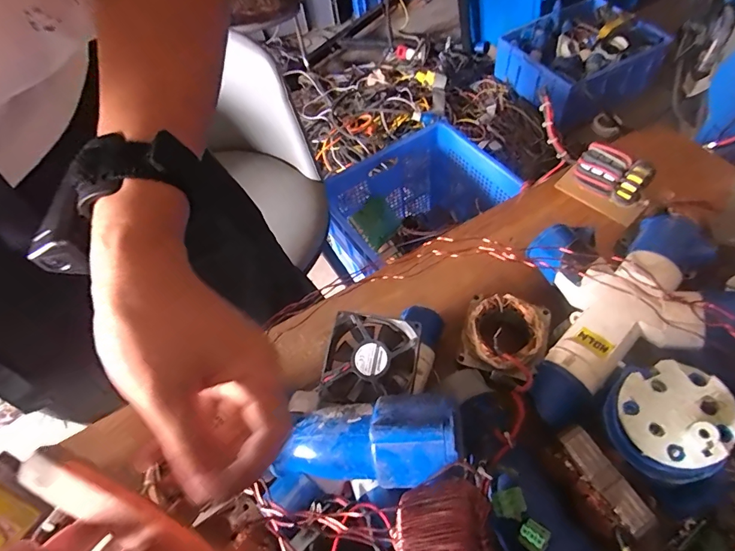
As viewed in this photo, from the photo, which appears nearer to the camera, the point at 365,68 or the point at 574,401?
the point at 574,401

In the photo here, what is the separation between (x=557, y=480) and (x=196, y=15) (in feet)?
1.314

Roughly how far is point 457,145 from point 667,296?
34.50 inches

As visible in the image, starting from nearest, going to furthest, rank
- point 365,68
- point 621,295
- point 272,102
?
point 621,295, point 272,102, point 365,68

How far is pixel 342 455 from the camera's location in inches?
11.80

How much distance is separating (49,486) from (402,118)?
62.36 inches

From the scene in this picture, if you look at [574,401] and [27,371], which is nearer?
[574,401]

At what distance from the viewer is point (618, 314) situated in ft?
1.124

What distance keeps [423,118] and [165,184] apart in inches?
58.44

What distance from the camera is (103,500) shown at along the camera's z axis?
0.706 ft

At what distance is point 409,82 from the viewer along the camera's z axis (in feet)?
5.746

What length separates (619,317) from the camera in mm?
341

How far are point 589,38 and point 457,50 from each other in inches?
21.86

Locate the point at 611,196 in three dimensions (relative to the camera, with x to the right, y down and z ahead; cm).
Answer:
(30.6, -9.9, 49.4)

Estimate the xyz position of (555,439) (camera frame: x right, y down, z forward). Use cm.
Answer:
(14.5, 12.5, 30.6)

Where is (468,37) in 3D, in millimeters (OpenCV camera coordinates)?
(461, -1067, 1834)

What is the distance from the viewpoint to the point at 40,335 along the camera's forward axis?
434 millimetres

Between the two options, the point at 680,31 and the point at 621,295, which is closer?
the point at 621,295

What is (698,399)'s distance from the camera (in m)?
0.252

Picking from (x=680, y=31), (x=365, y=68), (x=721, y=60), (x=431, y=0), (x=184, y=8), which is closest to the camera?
(x=184, y=8)

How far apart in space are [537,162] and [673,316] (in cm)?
126.2

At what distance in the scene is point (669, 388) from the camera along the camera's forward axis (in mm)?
264

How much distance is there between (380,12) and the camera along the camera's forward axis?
2074mm
